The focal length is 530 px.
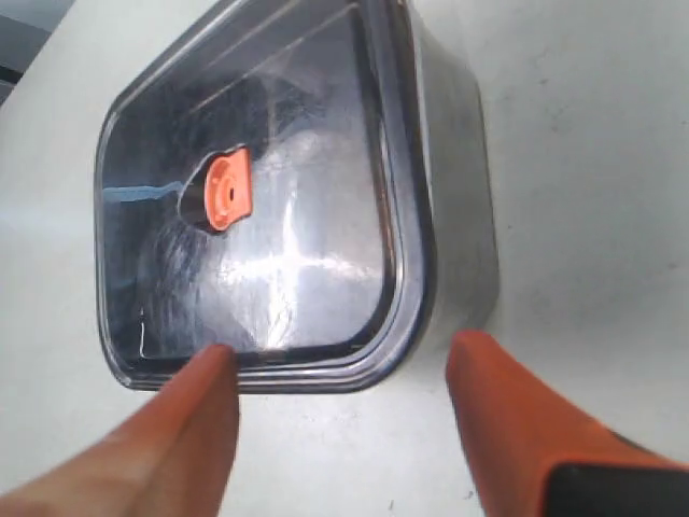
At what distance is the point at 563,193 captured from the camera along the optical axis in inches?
7.64

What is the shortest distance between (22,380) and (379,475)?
508 mm

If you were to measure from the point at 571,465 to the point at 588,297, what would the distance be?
0.128 m

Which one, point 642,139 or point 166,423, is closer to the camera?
point 166,423

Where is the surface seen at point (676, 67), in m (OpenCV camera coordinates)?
(0.108, -0.055, 0.173)

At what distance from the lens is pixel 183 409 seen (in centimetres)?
8.7

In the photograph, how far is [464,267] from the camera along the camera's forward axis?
0.185 meters

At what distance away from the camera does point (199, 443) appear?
0.254ft

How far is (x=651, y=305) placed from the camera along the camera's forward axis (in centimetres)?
16.9

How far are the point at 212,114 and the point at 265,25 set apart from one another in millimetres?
45

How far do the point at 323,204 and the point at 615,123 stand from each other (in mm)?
105

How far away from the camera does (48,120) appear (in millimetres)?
659

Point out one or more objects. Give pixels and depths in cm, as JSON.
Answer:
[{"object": "steel wall", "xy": [463, 162], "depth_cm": 19.3}]

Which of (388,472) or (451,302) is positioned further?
(388,472)

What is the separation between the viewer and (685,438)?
0.517 ft

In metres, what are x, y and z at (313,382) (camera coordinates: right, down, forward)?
(-0.010, 0.048, 0.172)

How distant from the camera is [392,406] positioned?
0.768 feet

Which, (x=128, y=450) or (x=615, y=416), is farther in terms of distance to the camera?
(x=615, y=416)
